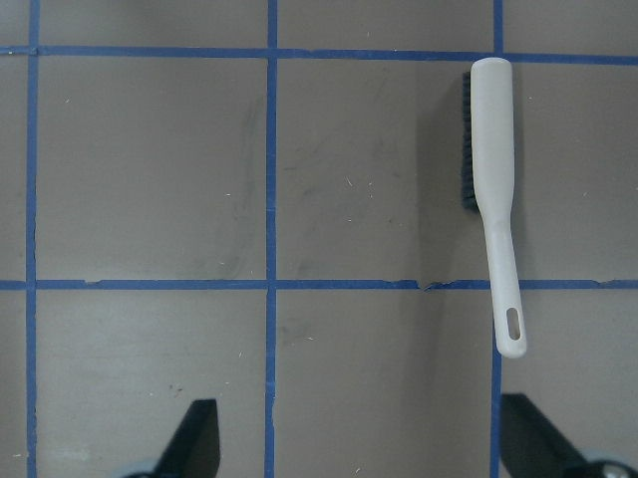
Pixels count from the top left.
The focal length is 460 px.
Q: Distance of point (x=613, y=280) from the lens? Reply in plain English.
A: Point (x=613, y=280) lies at roughly 49.0 cm from the camera.
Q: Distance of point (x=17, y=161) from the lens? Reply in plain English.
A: Point (x=17, y=161) lies at roughly 46.7 cm from the camera.
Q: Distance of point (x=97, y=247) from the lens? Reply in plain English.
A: Point (x=97, y=247) lies at roughly 47.2 cm from the camera.
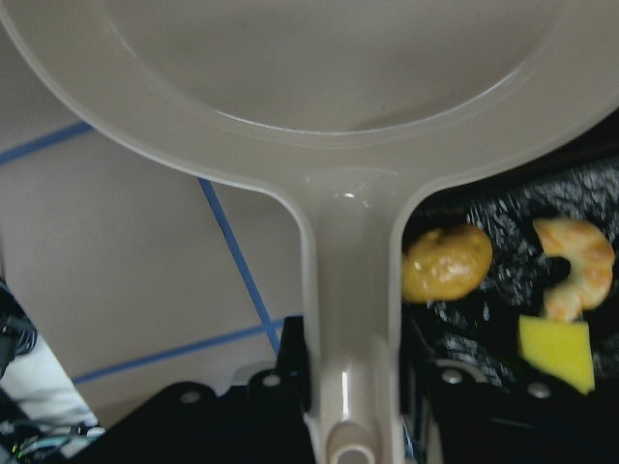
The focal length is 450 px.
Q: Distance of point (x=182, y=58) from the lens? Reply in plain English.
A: Point (x=182, y=58) lies at roughly 18.0 cm from the camera.
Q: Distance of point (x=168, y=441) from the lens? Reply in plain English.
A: Point (x=168, y=441) lies at roughly 8.9 cm from the camera.
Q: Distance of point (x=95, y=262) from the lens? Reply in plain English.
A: Point (x=95, y=262) lies at roughly 43.7 cm from the camera.
